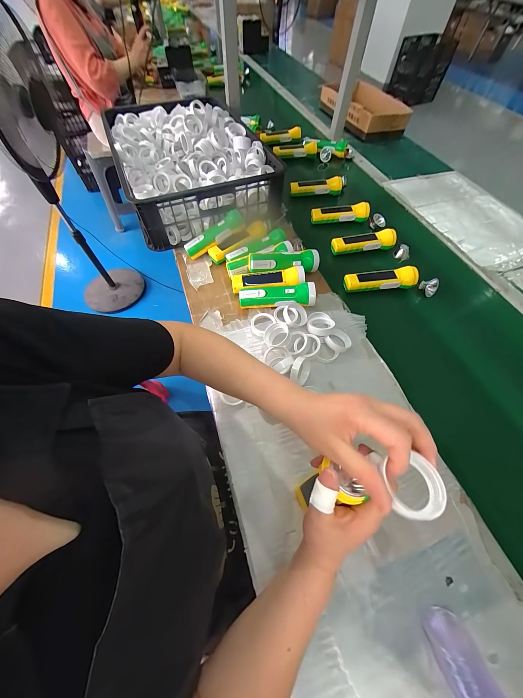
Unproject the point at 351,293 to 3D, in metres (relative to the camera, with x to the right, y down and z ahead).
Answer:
(0.227, -0.139, 0.613)

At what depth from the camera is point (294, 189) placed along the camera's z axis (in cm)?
79.6

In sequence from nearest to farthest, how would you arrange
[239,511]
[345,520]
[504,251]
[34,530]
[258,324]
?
[34,530] → [345,520] → [239,511] → [258,324] → [504,251]

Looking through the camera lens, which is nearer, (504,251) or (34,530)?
(34,530)

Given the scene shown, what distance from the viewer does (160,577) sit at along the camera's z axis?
7.46 inches

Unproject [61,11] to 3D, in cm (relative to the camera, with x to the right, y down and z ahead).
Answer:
(-79.9, -135.1, 96.9)

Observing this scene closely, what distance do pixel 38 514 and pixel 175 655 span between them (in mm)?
145

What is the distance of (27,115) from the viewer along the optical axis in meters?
0.780

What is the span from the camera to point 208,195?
1.842ft

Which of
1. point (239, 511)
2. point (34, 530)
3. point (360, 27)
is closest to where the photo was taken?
point (34, 530)

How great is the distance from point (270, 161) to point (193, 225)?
286mm

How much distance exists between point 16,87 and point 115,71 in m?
0.770

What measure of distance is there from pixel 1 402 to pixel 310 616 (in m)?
0.341

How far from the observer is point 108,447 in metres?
0.206

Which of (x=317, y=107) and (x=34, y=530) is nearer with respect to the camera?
(x=34, y=530)

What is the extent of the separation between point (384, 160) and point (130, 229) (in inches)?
74.80

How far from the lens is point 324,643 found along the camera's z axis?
293mm

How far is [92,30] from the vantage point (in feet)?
3.704

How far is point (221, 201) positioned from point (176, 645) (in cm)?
77.1

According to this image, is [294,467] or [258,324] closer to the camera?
[294,467]

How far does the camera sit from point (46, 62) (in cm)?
154.1

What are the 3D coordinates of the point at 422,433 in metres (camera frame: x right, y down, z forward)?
(0.150, 0.078, 0.225)

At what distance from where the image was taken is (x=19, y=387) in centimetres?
17.8
